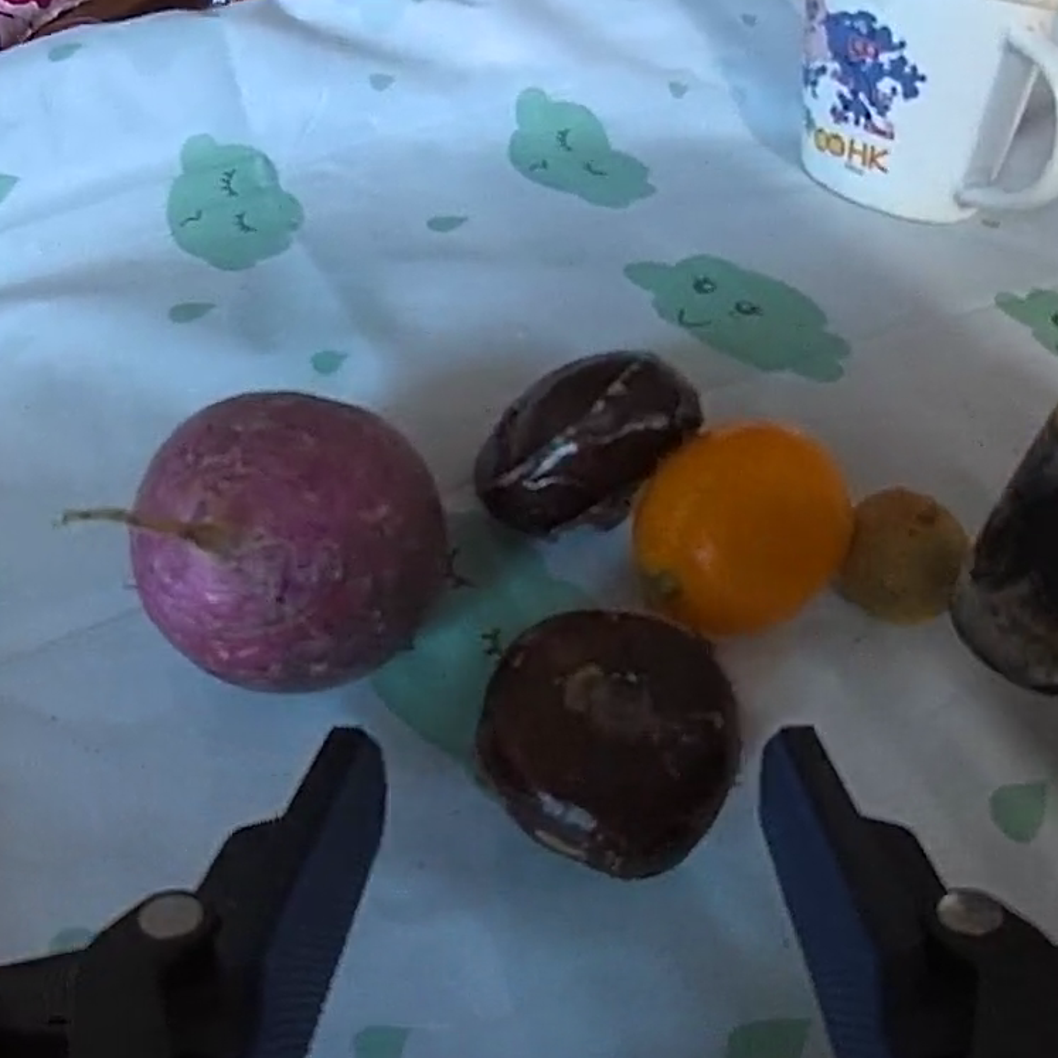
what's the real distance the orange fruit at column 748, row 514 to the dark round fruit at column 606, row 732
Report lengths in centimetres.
4.5
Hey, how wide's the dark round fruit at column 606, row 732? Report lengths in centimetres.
3.8
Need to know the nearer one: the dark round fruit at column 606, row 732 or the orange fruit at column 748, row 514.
dark round fruit
